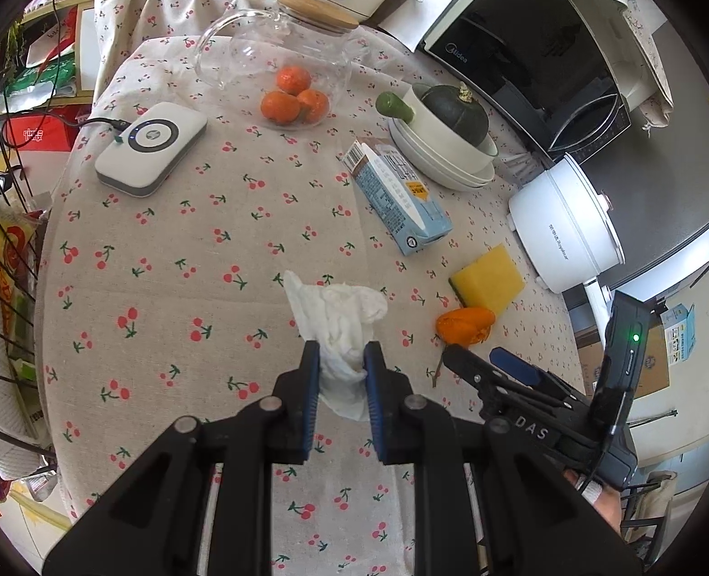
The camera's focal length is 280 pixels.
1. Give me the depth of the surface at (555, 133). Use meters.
0.383 m.
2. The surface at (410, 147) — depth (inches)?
About 11.8 in.
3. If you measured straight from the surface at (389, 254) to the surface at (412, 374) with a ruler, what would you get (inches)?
I'd say 4.1 in.
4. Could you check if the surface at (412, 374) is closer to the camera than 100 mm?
no
